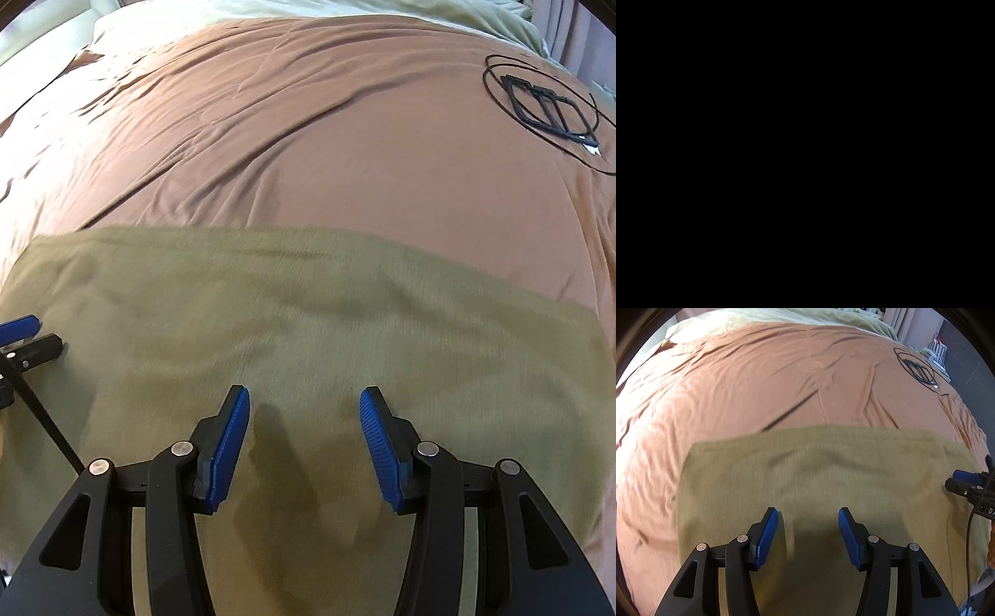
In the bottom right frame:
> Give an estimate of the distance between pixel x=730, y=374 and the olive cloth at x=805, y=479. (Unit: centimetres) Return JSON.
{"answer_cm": 26.0}
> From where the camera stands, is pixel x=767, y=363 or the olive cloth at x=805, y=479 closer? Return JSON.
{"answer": "olive cloth at x=805, y=479"}
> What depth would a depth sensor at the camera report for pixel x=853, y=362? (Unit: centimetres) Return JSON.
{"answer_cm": 24.5}
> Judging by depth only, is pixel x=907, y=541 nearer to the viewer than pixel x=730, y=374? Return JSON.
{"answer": true}
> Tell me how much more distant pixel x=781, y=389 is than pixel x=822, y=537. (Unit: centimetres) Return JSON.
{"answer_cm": 8.0}
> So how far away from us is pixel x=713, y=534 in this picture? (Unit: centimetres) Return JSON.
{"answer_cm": 10.0}
